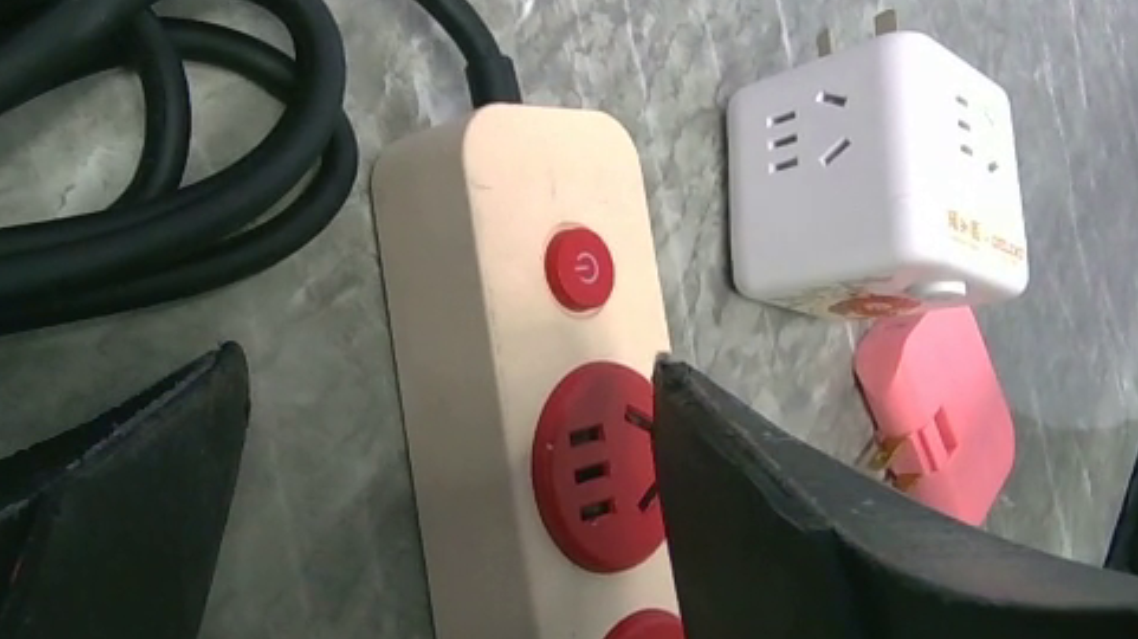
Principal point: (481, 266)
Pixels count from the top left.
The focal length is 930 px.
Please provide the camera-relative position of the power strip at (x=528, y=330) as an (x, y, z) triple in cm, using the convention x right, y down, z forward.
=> (0.8, 1.1, 15.8)
